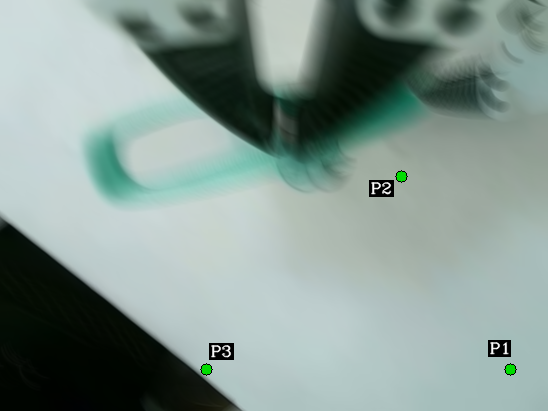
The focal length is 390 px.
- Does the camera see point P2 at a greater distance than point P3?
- no
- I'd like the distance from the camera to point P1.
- Point P1 sits about 13.9 in away.
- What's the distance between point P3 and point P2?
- Roughly 11.4 in in a straight line.
